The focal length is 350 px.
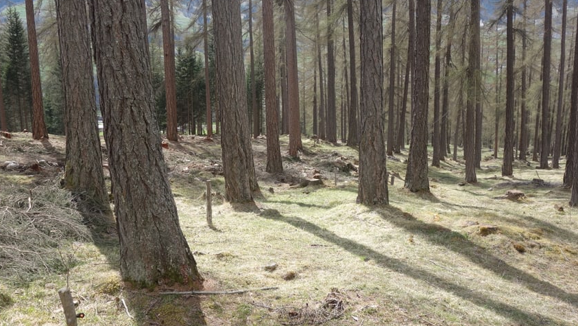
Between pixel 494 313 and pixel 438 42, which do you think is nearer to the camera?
pixel 494 313

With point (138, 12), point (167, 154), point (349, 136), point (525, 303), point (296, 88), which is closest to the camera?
point (138, 12)

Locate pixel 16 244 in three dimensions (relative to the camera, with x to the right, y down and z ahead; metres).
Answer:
(-3.22, 0.97, 4.05)

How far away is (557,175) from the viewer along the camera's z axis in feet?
51.7

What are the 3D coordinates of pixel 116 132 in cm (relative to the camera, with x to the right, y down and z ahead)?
(-168, -30, 336)

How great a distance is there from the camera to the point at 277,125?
491 inches

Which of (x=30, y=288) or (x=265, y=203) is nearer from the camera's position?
(x=30, y=288)

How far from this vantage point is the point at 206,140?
17.9 meters

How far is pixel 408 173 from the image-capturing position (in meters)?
10.4

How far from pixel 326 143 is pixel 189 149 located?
1030 cm

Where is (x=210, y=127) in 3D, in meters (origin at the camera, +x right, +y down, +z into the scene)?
(-4.71, -2.14, 21.03)

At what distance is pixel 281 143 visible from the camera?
2104cm

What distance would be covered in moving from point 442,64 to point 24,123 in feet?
103

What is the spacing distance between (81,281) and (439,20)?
1743 centimetres

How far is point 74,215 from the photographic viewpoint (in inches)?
214

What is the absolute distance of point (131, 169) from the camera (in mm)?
3434

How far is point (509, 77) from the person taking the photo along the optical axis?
47.7 ft

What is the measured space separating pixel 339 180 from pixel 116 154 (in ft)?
33.6

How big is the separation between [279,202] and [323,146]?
12.2 meters

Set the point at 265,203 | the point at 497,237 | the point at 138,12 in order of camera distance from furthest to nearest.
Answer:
1. the point at 265,203
2. the point at 497,237
3. the point at 138,12

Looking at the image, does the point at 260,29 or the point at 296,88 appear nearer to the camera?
the point at 296,88

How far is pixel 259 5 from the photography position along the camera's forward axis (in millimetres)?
20535

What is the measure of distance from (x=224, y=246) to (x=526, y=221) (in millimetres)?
5996
